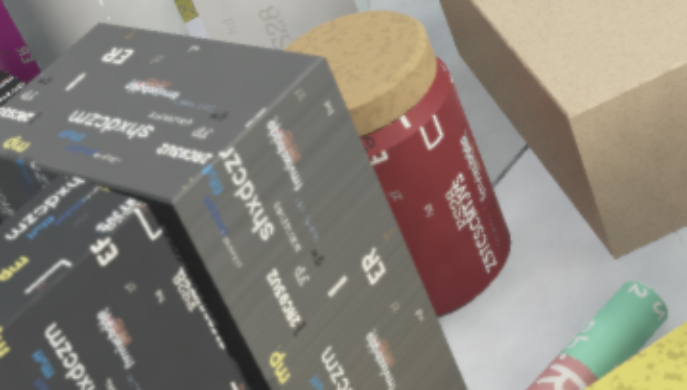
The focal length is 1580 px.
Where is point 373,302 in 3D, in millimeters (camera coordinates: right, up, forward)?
(8, -30, 445)

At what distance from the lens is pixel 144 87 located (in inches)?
17.12

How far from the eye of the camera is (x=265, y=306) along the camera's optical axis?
0.414 meters

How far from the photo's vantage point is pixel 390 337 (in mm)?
453

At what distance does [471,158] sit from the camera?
0.553 m

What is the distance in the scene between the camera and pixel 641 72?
0.534 meters

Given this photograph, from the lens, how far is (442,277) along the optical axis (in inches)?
21.94

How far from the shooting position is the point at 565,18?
1.894 ft

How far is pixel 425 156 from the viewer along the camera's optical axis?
53.2cm

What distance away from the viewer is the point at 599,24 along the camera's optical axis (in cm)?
56.6
